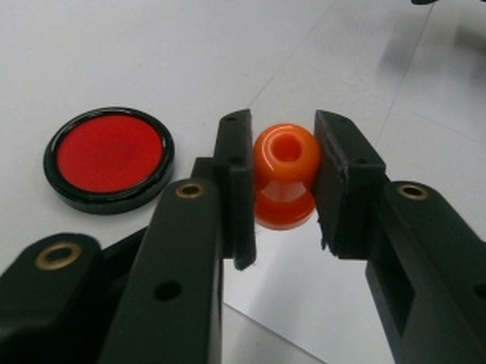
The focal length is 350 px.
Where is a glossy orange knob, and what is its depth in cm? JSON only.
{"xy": [285, 145], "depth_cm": 10.3}
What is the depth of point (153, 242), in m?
0.061
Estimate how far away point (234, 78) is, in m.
0.260
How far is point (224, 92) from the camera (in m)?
0.249
